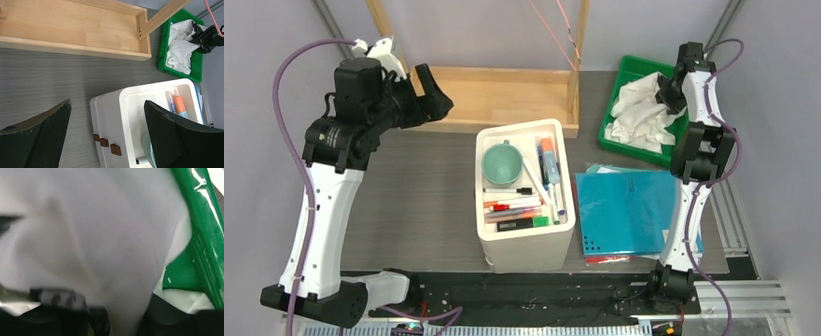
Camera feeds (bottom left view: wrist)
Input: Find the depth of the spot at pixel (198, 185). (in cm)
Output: 11.6 centimetres
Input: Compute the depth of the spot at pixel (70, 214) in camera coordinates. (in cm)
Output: 8.9 centimetres
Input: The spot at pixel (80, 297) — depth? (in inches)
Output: 3.3 inches
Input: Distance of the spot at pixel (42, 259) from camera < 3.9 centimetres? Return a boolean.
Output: false
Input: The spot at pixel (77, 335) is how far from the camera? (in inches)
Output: 3.2 inches
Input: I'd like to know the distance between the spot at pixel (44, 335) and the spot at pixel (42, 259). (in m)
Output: 0.032 metres
